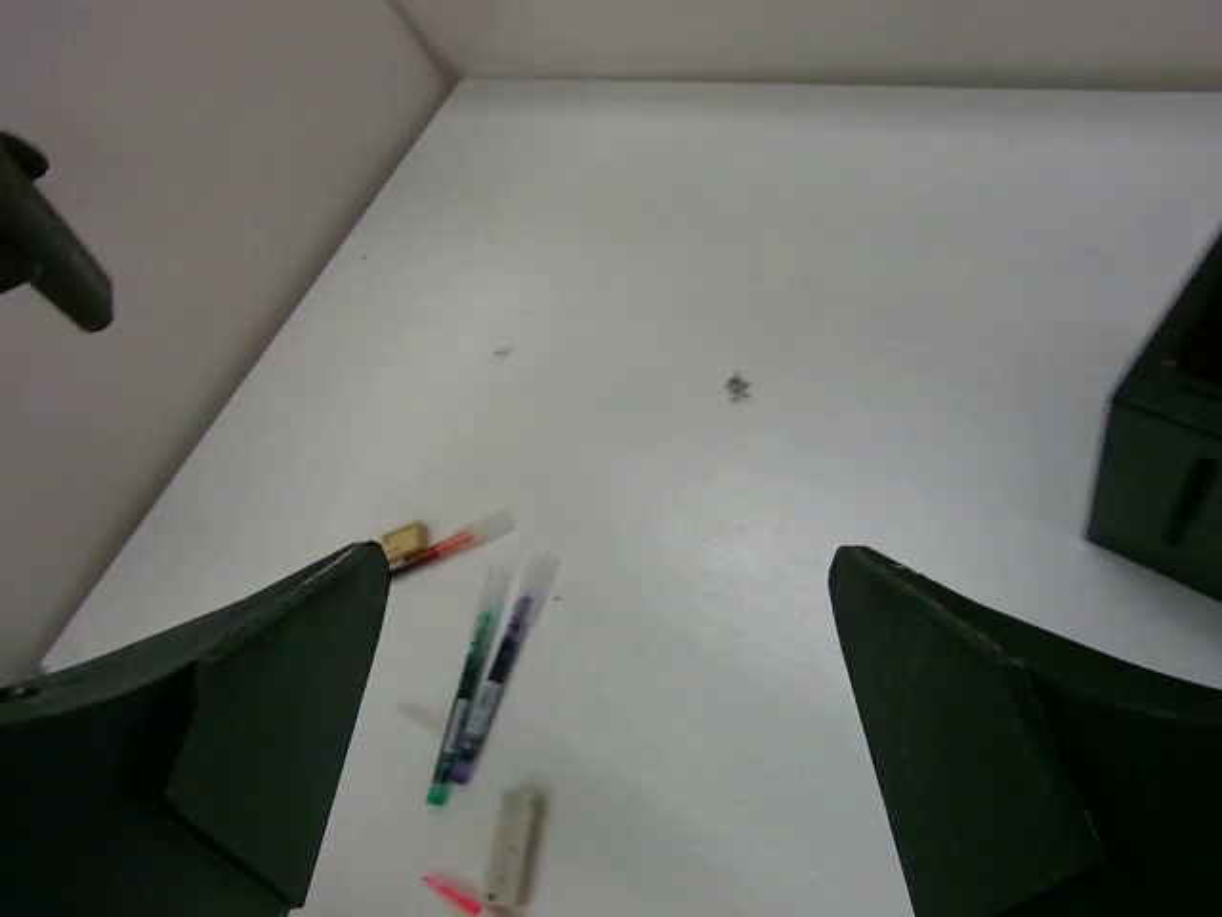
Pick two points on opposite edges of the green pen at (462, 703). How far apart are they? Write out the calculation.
True size ≈ 14.0 cm
Edges: (434, 805), (501, 570)
Size in the image = √((501 - 434)² + (805 - 570)²) = 244 px
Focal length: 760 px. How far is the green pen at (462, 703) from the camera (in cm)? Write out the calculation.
Distance = focal length × true size / size in the image = 760 × 14.0 / 244 = 43.6 cm
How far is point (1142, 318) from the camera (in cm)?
38.0
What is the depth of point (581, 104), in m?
0.69
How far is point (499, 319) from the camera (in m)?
0.60
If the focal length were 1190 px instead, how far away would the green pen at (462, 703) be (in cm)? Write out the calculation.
Distance = focal length × true size / size in the image = 1190 × 14.0 / 244 = 68.3 cm
